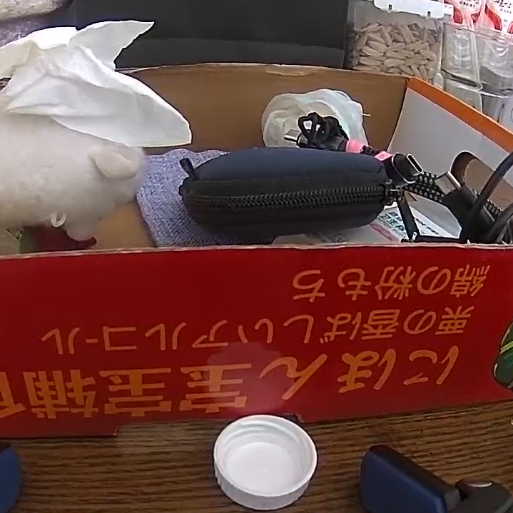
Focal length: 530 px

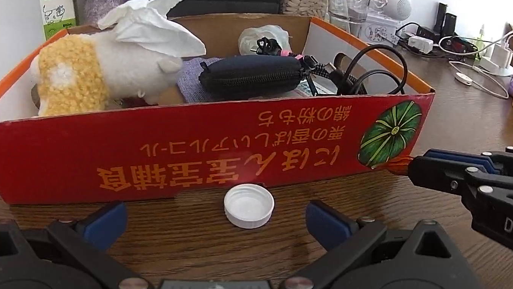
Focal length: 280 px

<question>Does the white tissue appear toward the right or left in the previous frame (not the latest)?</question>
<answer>left</answer>
